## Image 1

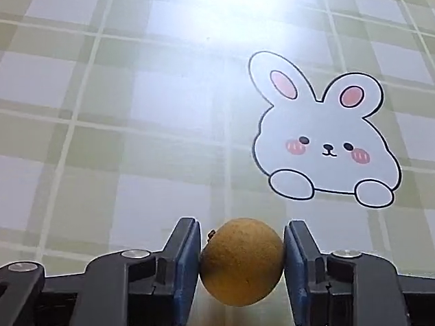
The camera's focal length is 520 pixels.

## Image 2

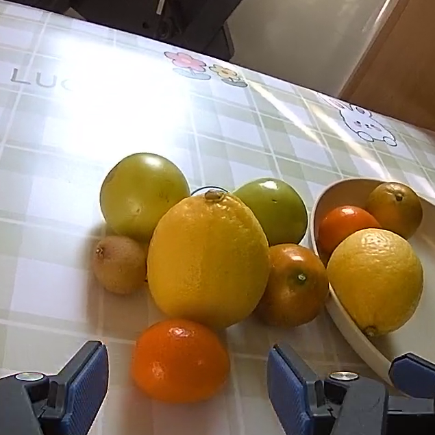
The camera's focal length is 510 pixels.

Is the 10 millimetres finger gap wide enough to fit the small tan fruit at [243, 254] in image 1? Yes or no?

no

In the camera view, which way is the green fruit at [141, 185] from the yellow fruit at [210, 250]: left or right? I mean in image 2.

left

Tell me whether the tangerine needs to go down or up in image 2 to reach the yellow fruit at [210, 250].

up

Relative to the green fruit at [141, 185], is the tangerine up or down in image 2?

down

